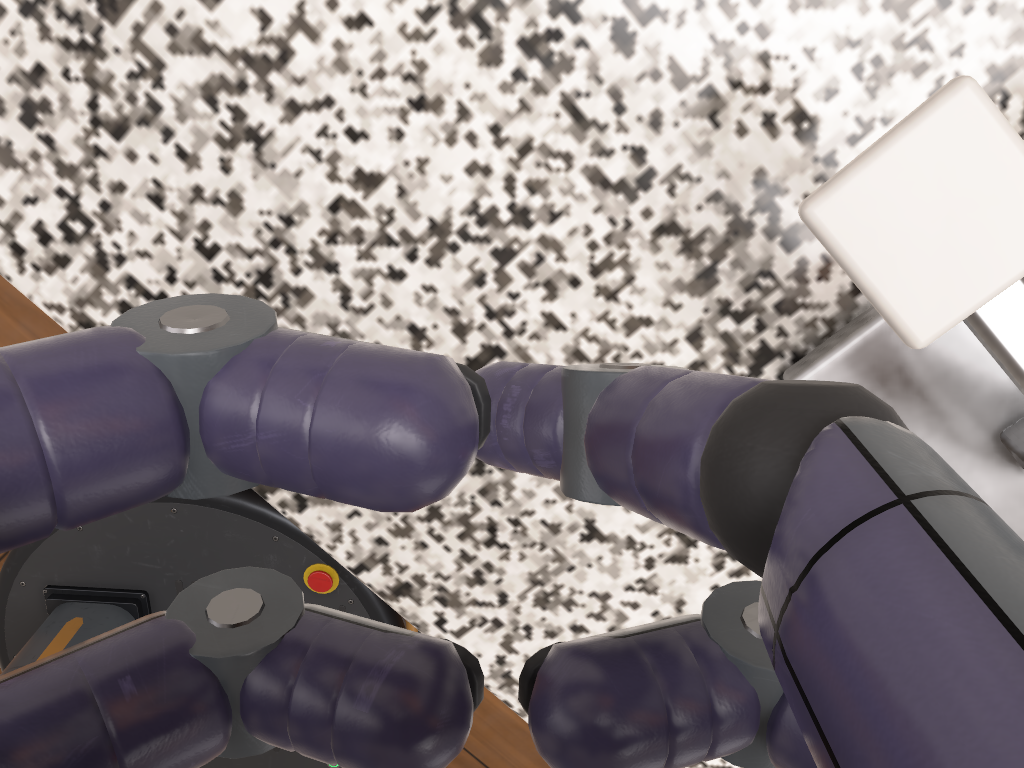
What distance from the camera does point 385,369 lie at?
0.308 feet

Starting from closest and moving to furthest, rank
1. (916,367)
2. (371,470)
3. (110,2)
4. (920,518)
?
(920,518), (371,470), (110,2), (916,367)

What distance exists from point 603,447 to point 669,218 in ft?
0.625

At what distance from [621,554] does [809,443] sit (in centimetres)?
26.8

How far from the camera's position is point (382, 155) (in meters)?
0.285

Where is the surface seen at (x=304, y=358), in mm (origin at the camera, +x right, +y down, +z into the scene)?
(-23, -3, 96)

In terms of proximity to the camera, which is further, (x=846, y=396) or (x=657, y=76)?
(x=657, y=76)

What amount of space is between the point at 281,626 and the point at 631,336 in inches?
8.19

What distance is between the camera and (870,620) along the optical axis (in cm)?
6.2

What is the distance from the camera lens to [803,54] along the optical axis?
0.267m

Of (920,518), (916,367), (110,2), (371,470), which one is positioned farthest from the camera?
(916,367)

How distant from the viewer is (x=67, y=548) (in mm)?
1137

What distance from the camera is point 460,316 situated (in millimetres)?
306

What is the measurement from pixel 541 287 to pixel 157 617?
201 mm

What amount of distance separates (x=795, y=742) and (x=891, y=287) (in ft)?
0.376

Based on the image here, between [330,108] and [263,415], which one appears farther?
[330,108]

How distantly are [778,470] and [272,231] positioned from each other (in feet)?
0.810

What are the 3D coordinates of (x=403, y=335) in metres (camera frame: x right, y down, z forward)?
(-0.039, -0.018, 0.310)

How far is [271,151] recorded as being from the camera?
28.6 centimetres

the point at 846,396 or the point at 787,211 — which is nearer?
the point at 846,396

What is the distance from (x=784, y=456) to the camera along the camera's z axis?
84 mm

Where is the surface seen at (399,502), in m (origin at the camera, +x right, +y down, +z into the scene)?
(-0.012, 0.013, 0.094)

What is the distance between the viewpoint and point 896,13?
261mm
